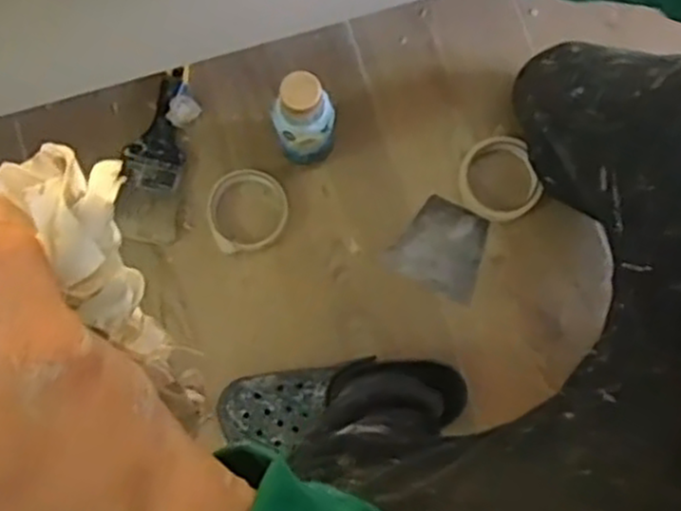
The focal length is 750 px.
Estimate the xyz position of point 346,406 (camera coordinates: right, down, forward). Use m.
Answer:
(0.005, 0.128, 0.643)

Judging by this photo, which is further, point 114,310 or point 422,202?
point 422,202

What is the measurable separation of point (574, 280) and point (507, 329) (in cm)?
9.4

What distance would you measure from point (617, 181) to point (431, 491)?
35.0 cm

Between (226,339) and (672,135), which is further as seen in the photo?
(226,339)

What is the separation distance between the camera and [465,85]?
0.88 meters

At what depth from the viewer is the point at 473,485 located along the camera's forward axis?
0.40m

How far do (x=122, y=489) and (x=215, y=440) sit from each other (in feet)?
1.80

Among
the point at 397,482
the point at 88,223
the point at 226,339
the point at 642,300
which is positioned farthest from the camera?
the point at 226,339

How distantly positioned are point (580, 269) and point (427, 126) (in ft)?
0.78

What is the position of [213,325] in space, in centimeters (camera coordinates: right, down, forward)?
(-14.1, 7.7, 83.9)

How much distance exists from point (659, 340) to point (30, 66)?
56.9 centimetres

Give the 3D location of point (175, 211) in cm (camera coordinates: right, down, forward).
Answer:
(-18.3, -4.9, 83.3)

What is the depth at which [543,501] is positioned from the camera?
1.339 feet

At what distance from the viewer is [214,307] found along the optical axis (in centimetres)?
84.1

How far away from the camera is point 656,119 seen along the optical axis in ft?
2.09

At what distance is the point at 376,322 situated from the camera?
2.716ft

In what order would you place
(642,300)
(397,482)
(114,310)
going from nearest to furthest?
1. (114,310)
2. (397,482)
3. (642,300)

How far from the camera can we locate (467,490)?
1.310ft

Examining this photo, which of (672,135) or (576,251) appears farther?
(576,251)

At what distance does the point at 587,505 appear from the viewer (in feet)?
1.36

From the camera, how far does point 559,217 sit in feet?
2.79
